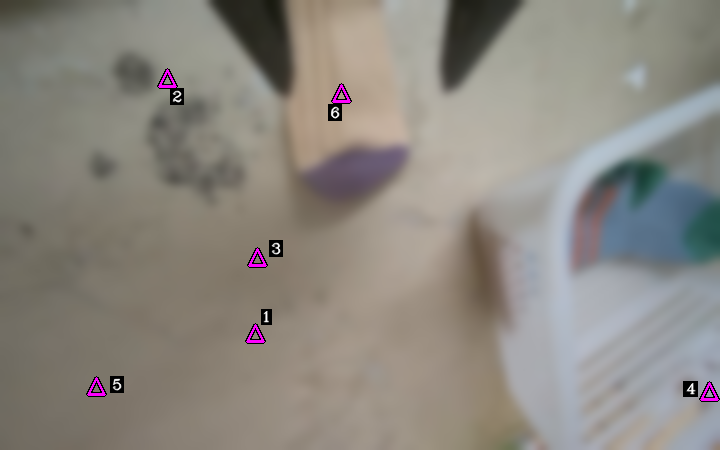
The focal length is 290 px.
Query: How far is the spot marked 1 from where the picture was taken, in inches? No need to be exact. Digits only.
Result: 8
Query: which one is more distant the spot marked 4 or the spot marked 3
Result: spot marked 4
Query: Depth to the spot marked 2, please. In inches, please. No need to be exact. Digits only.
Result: 7
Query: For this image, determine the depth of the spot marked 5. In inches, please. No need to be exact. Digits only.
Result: 7
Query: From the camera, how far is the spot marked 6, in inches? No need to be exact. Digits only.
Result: 8
